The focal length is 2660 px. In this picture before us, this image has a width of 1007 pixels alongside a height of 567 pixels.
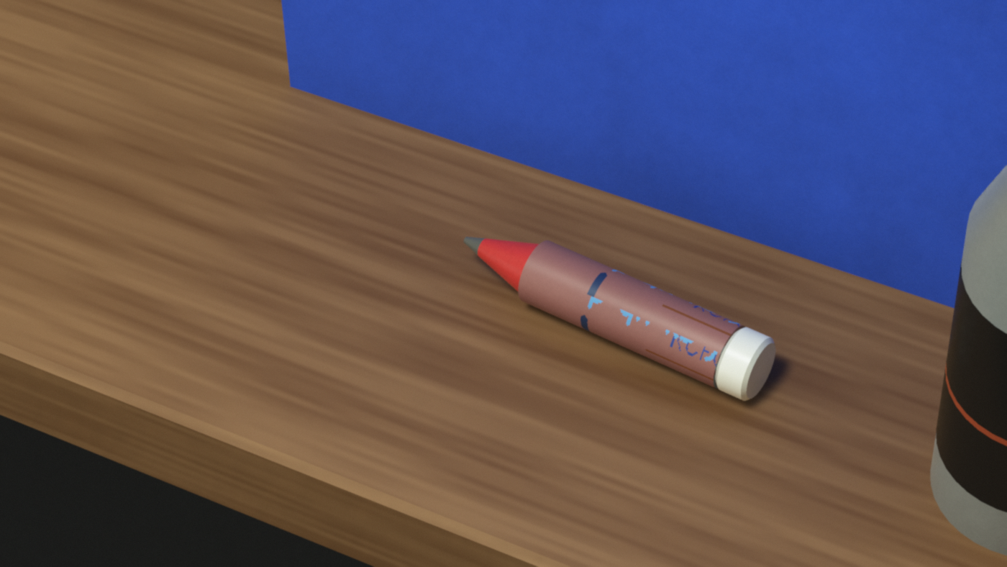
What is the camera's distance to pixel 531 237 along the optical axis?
27.05 inches

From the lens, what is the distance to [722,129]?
663 millimetres

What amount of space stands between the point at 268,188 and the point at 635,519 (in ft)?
0.480

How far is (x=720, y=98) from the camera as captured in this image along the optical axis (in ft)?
2.151

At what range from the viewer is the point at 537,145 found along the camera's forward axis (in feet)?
2.292

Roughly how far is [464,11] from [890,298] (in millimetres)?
130

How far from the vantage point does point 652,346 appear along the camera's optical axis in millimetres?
647

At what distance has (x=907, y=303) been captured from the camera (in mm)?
668

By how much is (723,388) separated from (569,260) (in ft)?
0.167

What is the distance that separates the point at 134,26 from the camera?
748 mm

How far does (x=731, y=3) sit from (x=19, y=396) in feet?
0.675

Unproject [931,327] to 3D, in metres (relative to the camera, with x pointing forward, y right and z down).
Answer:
(0.663, 0.107, 0.011)

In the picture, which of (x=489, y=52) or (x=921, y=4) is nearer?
(x=921, y=4)

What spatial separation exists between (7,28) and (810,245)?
238 mm

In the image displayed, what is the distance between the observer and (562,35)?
66.7 cm

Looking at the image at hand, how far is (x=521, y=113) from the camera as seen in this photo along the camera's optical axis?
2.274 ft

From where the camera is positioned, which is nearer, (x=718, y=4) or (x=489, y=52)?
(x=718, y=4)

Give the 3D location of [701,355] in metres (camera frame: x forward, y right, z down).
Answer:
(0.640, 0.048, 0.017)

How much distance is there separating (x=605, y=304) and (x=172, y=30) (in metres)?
0.170

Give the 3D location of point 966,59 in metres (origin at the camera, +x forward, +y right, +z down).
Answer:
(0.610, 0.106, -0.051)

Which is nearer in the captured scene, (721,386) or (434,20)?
(721,386)
